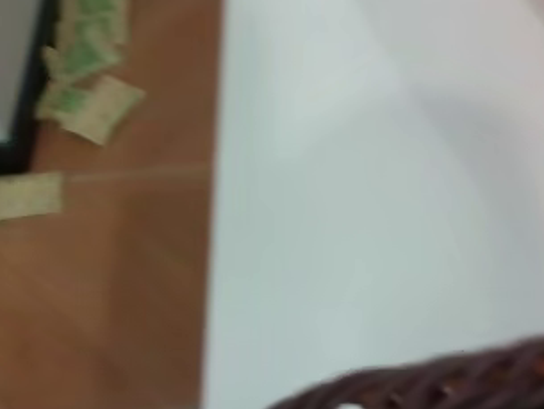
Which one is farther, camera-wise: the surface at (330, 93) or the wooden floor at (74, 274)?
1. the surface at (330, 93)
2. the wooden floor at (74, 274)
2
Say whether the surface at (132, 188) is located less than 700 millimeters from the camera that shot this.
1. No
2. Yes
1
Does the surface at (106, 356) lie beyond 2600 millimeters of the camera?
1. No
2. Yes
1
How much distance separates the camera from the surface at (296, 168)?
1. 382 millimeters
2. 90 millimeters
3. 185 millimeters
1
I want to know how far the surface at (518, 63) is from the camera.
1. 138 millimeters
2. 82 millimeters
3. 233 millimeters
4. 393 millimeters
4
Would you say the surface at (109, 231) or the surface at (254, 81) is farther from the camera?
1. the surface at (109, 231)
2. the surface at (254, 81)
1
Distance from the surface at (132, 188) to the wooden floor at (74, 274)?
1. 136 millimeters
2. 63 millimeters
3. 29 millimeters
1
